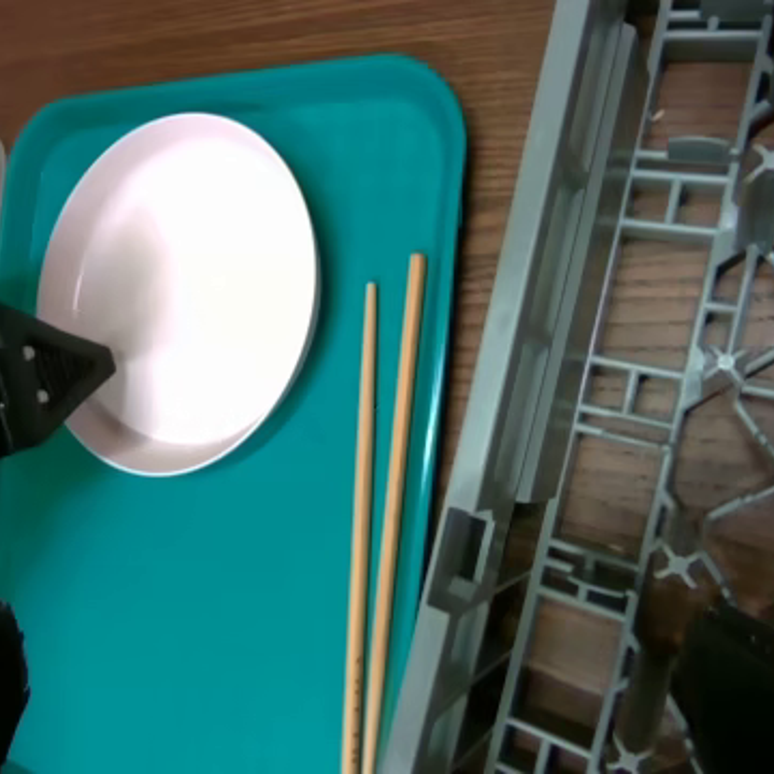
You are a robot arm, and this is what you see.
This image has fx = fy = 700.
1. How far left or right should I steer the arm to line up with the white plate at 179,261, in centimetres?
left by 9.4 cm
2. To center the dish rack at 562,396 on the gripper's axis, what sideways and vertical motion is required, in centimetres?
right by 7.2 cm and down by 3.4 cm
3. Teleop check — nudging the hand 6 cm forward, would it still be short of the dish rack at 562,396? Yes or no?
yes
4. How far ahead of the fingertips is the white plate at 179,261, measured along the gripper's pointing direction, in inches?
11.5 in
